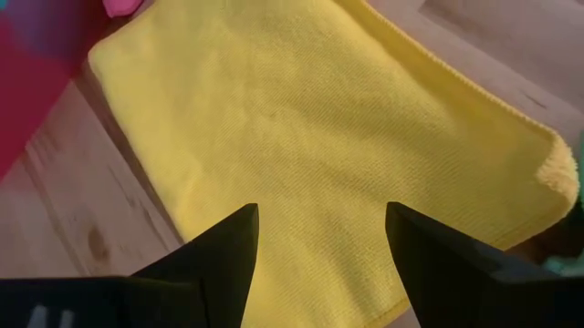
how far in front of the tool tip is the yellow towel at (288, 109), along the approach
[cm] Return JSON. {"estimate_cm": 10.6}
Must the jaws be moved left so they line up with the yellow towel at (288, 109)? Return JSON. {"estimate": true}
To point directly at the yellow towel at (288, 109), which way does the arm need to shift in the wrist camera view, upward or downward? Return JSON. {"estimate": "up"}
